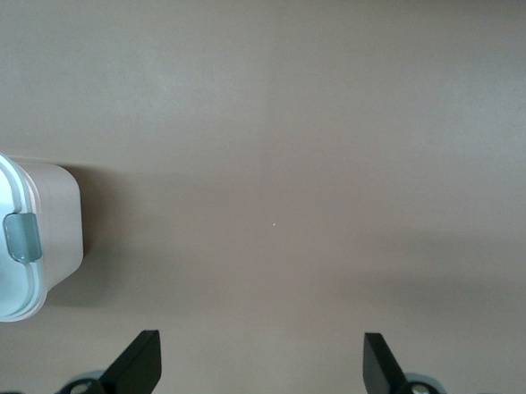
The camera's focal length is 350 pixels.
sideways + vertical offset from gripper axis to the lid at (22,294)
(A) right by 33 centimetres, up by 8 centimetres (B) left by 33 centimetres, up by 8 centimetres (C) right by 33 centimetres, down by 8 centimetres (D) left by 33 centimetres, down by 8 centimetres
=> D
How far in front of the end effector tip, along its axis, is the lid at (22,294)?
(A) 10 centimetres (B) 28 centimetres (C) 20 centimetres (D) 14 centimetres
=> B
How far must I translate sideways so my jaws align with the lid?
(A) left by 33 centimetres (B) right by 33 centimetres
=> A
